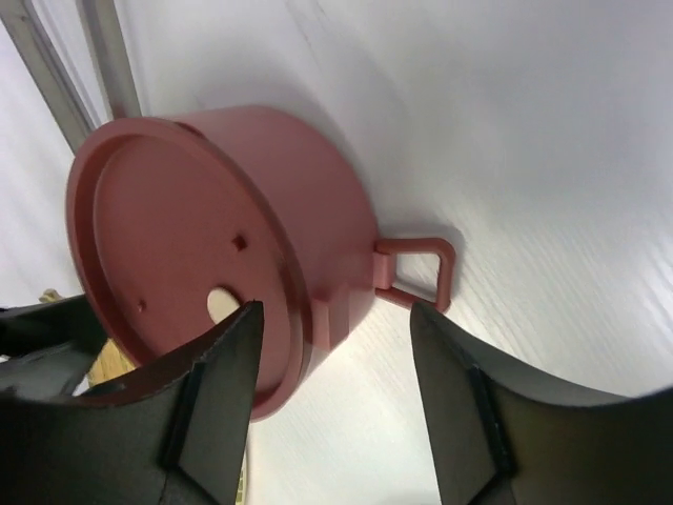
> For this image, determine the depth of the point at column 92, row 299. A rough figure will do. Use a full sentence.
The estimated depth of the point at column 92, row 299 from the camera is 22 cm.
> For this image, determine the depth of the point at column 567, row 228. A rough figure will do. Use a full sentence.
The estimated depth of the point at column 567, row 228 from the camera is 16 cm.
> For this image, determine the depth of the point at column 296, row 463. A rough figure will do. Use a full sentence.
The estimated depth of the point at column 296, row 463 from the camera is 31 cm.
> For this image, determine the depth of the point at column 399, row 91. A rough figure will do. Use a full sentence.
The estimated depth of the point at column 399, row 91 from the camera is 17 cm.
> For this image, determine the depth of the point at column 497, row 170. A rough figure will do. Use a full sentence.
The estimated depth of the point at column 497, row 170 from the camera is 16 cm.
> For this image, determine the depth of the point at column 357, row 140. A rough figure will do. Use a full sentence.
The estimated depth of the point at column 357, row 140 from the camera is 19 cm.
